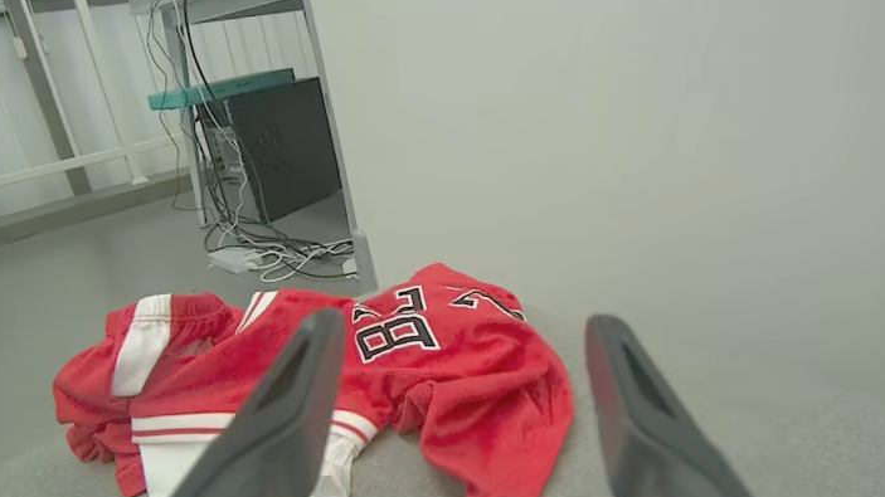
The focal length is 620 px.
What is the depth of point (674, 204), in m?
0.734
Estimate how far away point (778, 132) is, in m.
0.622
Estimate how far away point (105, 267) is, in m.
2.169
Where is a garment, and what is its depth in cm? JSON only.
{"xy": [496, 425], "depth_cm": 34.5}
